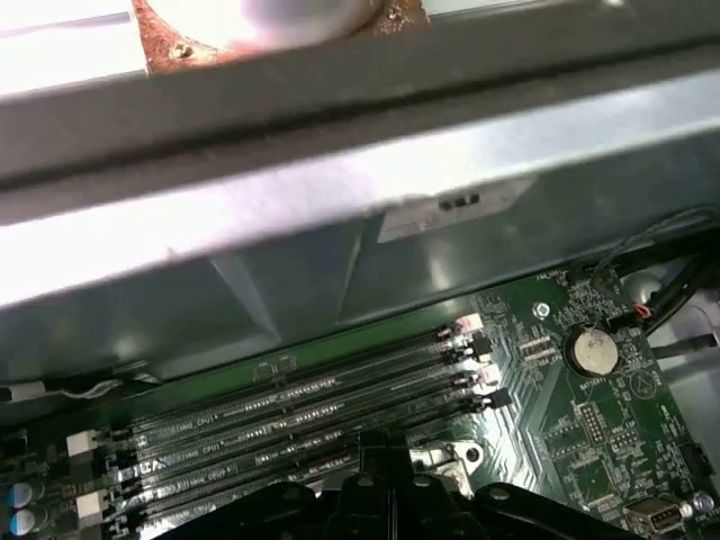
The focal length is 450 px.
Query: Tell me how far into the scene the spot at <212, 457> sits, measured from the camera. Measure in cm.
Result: ~17 cm.
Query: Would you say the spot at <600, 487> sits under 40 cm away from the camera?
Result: Yes.
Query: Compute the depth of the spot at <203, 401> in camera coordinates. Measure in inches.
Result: ~7 in.
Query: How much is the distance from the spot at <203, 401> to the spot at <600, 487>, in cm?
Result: ~16 cm.
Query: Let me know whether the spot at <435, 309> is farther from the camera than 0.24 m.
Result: No.
